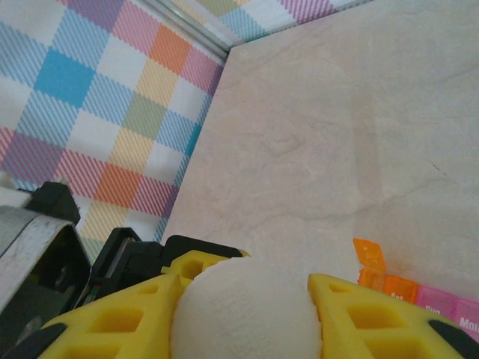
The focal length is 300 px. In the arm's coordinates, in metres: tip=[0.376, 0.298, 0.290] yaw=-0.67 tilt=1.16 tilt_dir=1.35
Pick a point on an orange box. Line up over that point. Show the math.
Orange box: at (401, 288)
Going straight down, the gripper lands at: (240, 291)
Error right in the picture ≈ -0.030 m, after correcting for the viewing angle (in raw pixels, the point is right of the landing spot)
Error up in the picture ≈ 0.033 m
Picture right, in the arm's axes = (cos(yaw), sin(yaw)) = (cos(-0.67), sin(-0.67)) = (0.784, -0.621)
Picture up, in the arm's axes = (-sin(yaw), cos(yaw)) = (0.621, 0.784)
Move = error right · picture right + error up · picture up = -0.030 · (0.784, -0.621) + 0.033 · (0.621, 0.784) = (-0.003, 0.045) m
New position = tip + move = (0.376, 0.298) + (-0.003, 0.045) = (0.373, 0.343) m
Length of the move = √((-0.003)² + 0.045²) = 0.045 m
Lined up to begin with (within 0.02 m)? 0.045 ≥ 0.02, so no
